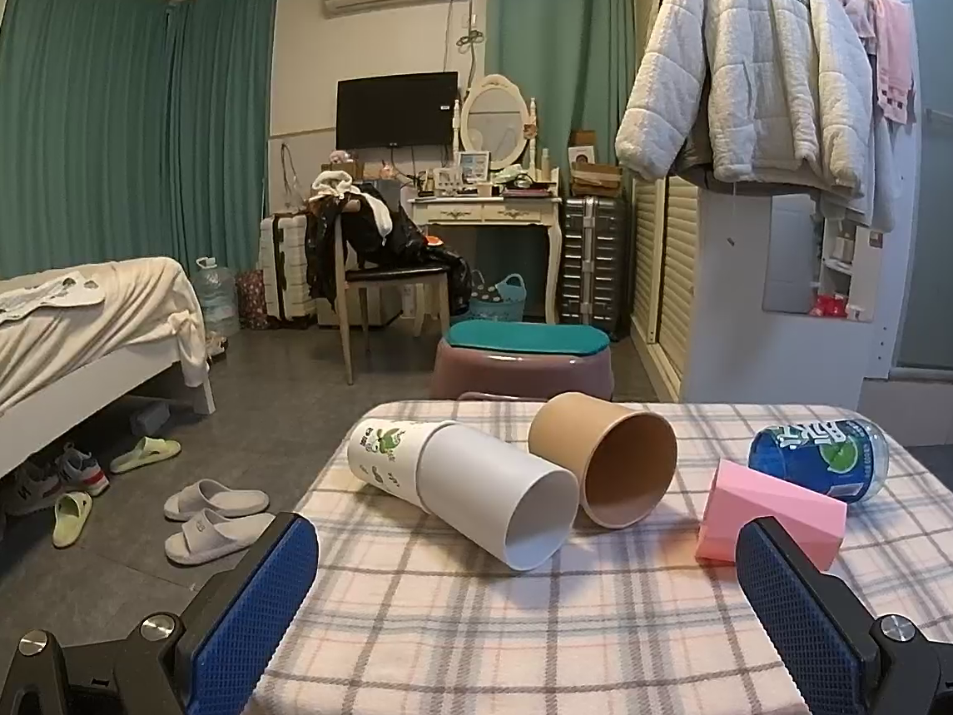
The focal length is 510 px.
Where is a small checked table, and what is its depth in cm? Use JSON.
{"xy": [545, 653], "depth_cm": 25.2}
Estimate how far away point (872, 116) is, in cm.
103.9
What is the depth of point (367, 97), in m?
2.591
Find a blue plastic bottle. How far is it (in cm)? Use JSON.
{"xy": [824, 458], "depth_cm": 34.0}
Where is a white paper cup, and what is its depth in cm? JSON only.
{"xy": [466, 491], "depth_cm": 31.8}
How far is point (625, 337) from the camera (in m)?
2.643
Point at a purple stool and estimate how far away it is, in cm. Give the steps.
Location: (524, 360)
Endpoints: (435, 358), (611, 359)
Size in pixels = √((611 - 435)² + (359 - 358)²) = 176 px
Actual size ≈ 32.3 cm
Depth = focal length · actual size / size in pixels = 510 · 32.3 / 176 = 93.6 cm
